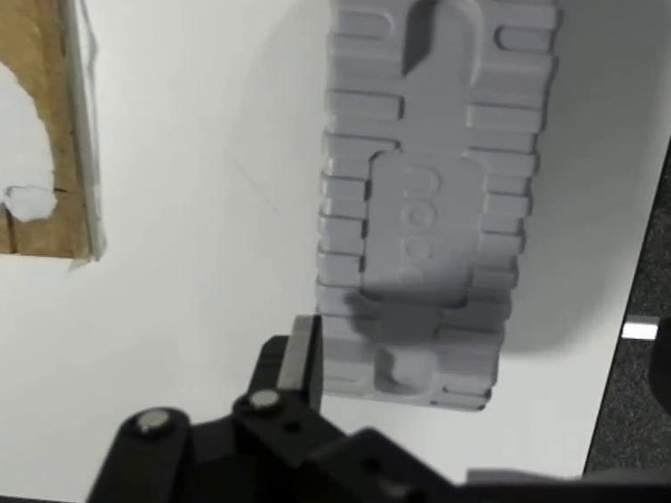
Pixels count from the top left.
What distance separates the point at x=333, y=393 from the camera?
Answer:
about 18.1 cm
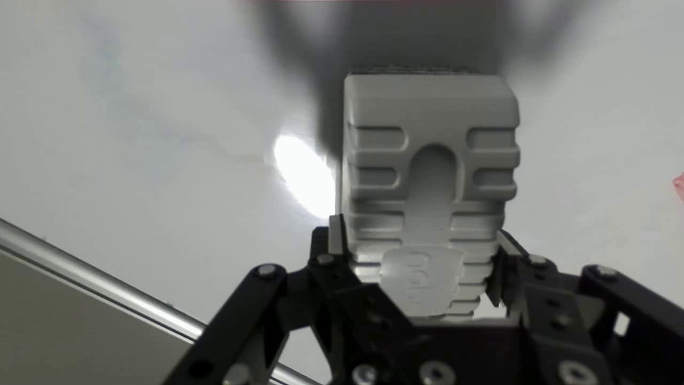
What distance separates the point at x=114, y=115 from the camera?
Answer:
about 16.7 cm
